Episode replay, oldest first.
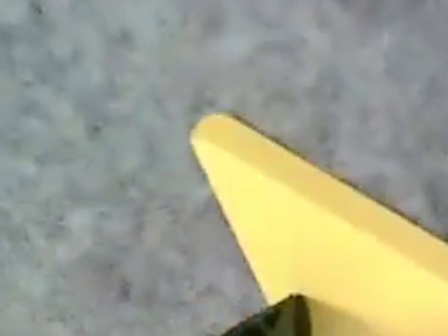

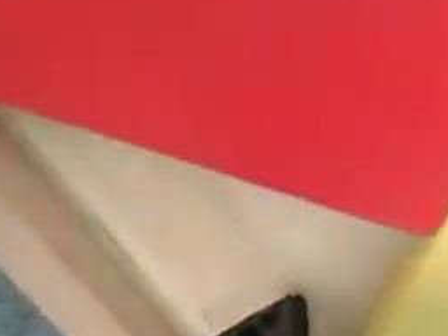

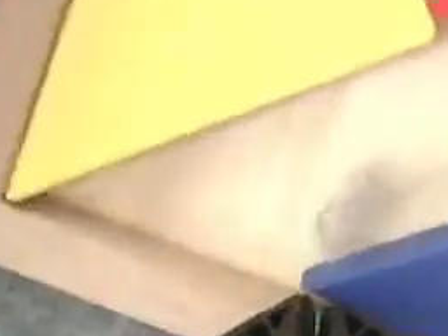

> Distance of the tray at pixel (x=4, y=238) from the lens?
5.3 inches
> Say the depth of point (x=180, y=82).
5.0 inches
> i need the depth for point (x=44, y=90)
5.1 inches
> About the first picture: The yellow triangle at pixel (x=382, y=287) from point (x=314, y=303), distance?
0.5 inches
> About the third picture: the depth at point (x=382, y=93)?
5.0 inches
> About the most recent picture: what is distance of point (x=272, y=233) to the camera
5.4 inches
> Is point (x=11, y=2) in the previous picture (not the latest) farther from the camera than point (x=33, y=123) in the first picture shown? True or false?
false
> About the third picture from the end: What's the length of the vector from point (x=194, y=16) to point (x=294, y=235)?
1.4 inches
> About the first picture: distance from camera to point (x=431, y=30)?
4.0 inches
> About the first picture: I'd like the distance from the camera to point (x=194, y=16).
4.5 inches
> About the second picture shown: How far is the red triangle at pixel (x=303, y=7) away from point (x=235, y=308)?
2.3 inches
